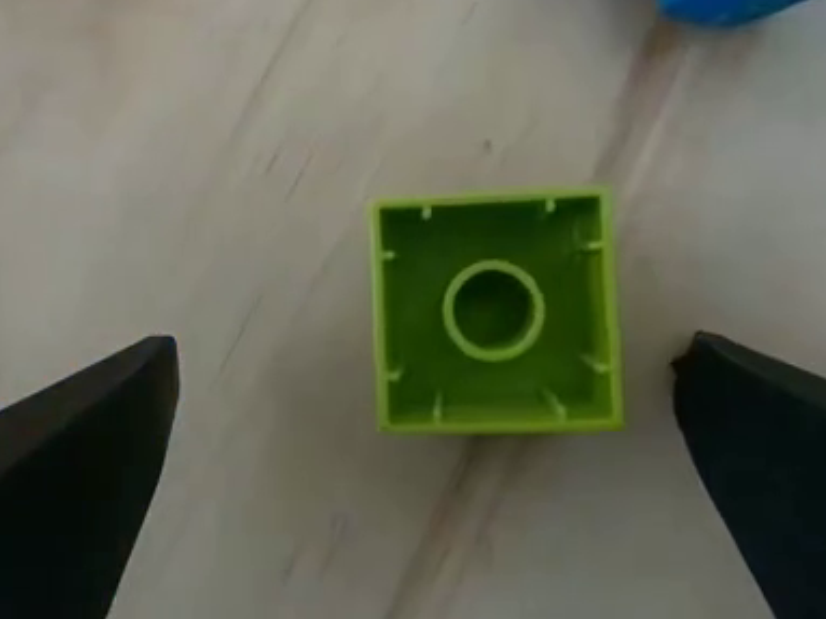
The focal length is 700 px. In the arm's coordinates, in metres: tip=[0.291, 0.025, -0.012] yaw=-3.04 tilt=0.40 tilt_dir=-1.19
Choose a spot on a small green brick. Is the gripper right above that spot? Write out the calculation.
Small green brick: at (494, 277)
Where the gripper would land: (428, 361)
Error right in the image ≈ 0.009 m
Error up in the image ≈ 0.013 m
Image right, in the arm's axes = (cos(yaw), sin(yaw)) = (cos(-3.04), sin(-3.04)) = (-0.995, -0.101)
Image up, in the arm's axes = (-sin(yaw), cos(yaw)) = (0.101, -0.995)
Move = error right × image right + error up × image up = 0.009 × (-0.995, -0.101) + 0.013 × (0.101, -0.995) = (-0.008, -0.014) m
Target = tip + move = (0.291, 0.025) + (-0.008, -0.014) = (0.283, 0.011) m
Distance to move = √((-0.008)² + (-0.014)²) = 0.016 m
Lined up (within 0.02 m)? 0.016 < 0.02, so yes
